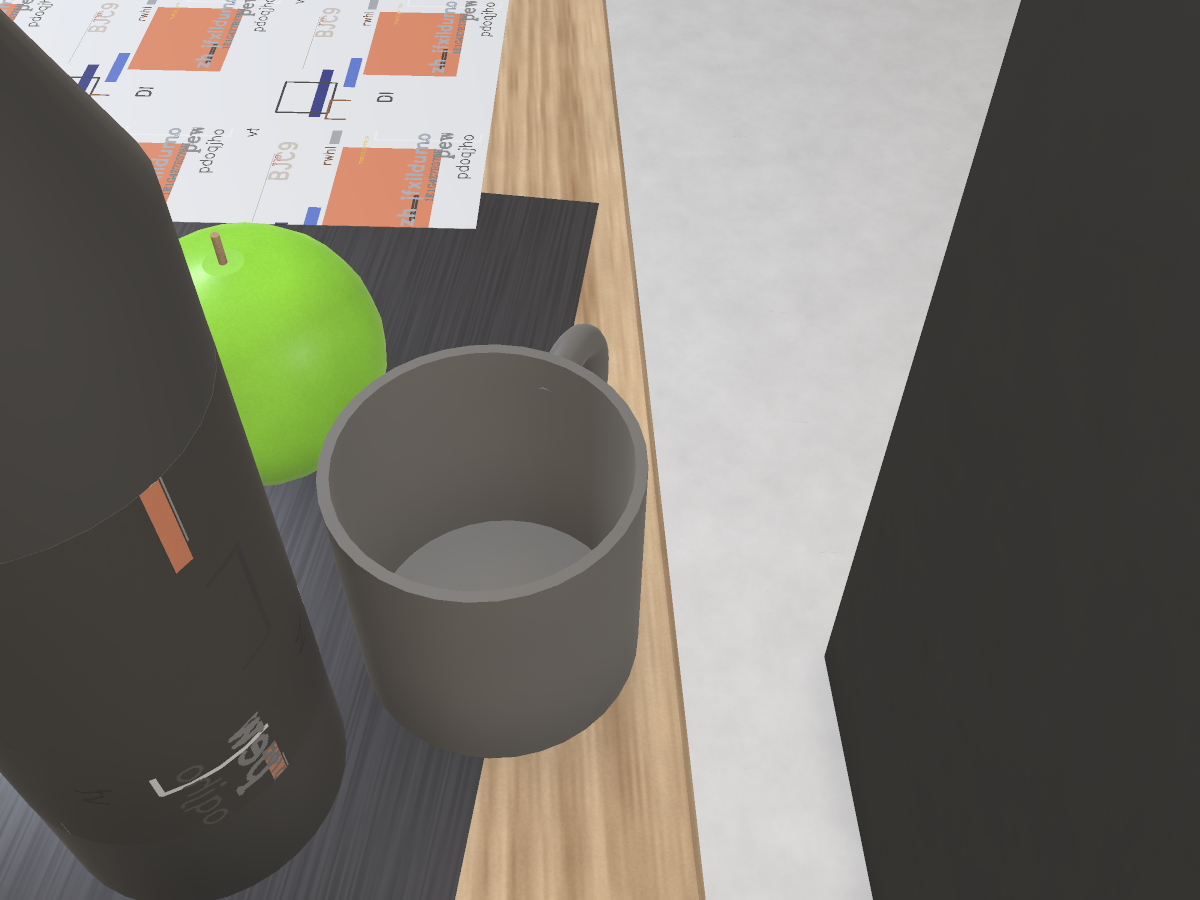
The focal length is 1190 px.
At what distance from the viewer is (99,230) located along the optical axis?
173 mm

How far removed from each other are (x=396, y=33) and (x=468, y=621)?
376mm

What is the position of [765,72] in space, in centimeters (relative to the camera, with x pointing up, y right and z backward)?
(63.7, 27.9, -201.1)

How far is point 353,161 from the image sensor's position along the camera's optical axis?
497 millimetres

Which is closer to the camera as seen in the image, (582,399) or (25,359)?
(25,359)

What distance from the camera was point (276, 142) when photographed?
505mm

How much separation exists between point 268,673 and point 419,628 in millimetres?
37

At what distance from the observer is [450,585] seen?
0.359 meters

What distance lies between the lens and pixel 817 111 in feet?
6.367

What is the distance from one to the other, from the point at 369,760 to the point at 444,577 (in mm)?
60

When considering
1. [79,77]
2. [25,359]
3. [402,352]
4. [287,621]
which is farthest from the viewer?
[79,77]

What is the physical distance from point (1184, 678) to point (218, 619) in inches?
18.68

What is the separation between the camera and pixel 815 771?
3.972ft

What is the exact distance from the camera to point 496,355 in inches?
12.51

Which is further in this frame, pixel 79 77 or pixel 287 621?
pixel 79 77

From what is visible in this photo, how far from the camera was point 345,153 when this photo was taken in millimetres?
501

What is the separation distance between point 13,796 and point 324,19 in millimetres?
388

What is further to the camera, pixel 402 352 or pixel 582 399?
pixel 402 352

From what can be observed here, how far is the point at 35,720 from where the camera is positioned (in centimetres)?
22.4

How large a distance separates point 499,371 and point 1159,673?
409 millimetres

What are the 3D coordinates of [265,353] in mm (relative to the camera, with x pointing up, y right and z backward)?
(27, -94, -335)

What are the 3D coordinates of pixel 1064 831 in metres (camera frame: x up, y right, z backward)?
(-0.220, 0.268, -0.689)

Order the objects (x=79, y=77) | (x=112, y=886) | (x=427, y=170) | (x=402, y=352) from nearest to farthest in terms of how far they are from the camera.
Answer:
(x=112, y=886) → (x=402, y=352) → (x=427, y=170) → (x=79, y=77)
